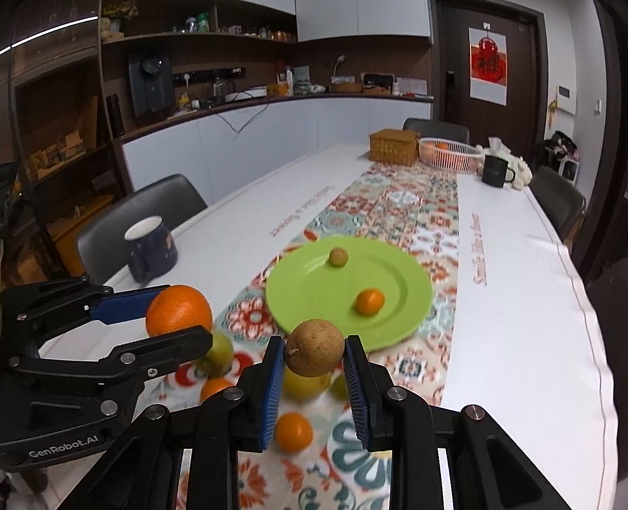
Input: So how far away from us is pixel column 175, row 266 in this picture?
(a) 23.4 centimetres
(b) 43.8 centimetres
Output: b
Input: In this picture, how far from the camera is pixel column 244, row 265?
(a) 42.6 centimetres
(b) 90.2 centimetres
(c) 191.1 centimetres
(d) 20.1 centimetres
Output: a
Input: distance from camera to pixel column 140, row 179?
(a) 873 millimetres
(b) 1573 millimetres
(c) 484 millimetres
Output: a
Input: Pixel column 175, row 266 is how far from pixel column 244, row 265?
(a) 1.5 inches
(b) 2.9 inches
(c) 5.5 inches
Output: c
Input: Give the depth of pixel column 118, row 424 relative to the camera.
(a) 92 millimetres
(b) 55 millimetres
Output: b
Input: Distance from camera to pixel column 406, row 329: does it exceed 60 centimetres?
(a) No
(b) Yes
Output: a
